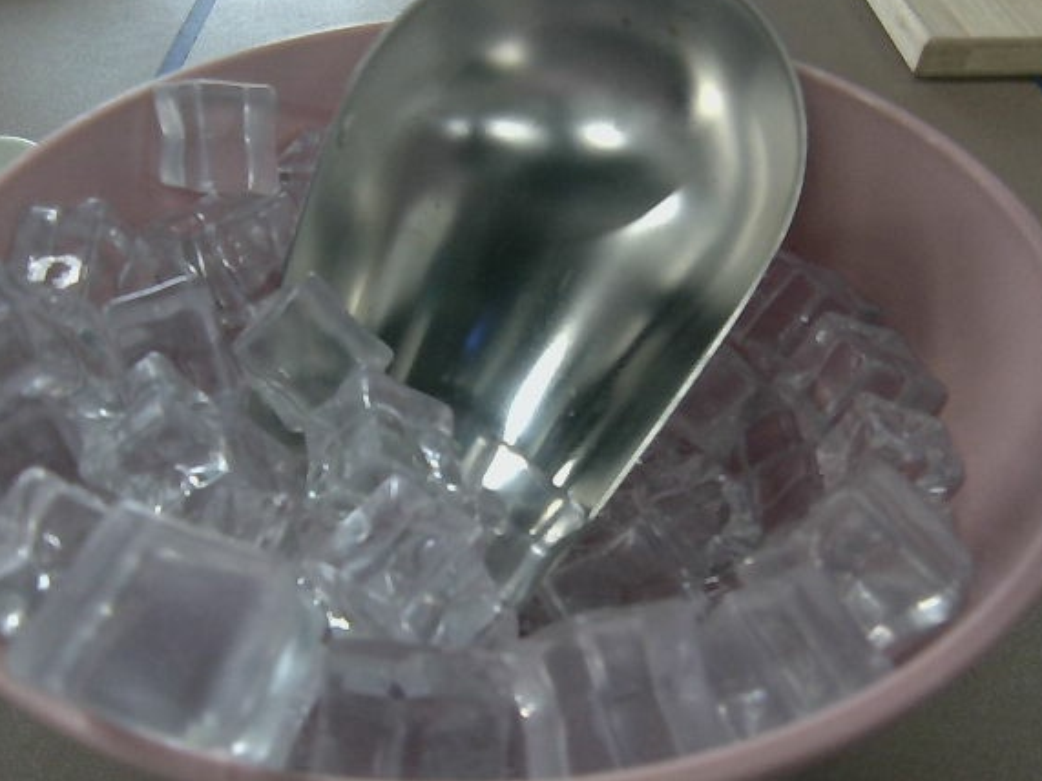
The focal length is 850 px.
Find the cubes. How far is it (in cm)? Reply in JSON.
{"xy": [176, 617], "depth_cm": 9.3}
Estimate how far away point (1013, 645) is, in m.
0.205
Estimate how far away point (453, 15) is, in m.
0.186
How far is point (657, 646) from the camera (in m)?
0.115
